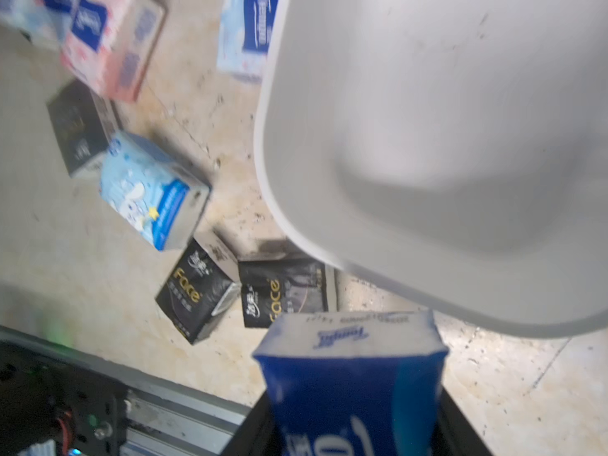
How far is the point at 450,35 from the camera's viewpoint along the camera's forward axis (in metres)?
0.145

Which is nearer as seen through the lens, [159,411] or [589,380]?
[589,380]

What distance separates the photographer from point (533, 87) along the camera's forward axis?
128mm

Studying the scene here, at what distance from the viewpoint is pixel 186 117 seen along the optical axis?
0.752ft

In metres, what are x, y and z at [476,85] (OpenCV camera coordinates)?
(0.095, -0.073, 0.141)

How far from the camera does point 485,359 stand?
150 millimetres

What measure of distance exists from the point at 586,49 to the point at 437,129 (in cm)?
7.4

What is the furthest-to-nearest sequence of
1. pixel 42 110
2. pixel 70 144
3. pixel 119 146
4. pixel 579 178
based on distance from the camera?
1. pixel 42 110
2. pixel 70 144
3. pixel 119 146
4. pixel 579 178

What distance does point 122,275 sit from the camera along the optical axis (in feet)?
0.894

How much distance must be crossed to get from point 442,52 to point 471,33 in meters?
0.016

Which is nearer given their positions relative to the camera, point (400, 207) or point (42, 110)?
point (400, 207)

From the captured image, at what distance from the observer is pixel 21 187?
0.320 meters

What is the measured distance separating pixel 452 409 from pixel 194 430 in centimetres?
24.6

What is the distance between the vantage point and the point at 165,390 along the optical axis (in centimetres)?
25.9

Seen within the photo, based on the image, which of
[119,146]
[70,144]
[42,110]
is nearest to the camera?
[119,146]

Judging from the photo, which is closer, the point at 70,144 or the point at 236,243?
the point at 236,243

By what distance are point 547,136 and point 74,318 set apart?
1.335 ft

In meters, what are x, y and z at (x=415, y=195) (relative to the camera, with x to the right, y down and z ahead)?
(0.068, -0.018, 0.160)

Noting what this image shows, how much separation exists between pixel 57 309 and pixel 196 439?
0.189 meters

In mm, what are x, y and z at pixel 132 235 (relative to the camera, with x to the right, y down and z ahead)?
(-144, 6, 263)

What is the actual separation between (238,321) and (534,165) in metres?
0.215

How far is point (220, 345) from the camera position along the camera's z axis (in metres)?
0.232

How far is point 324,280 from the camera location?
167 millimetres
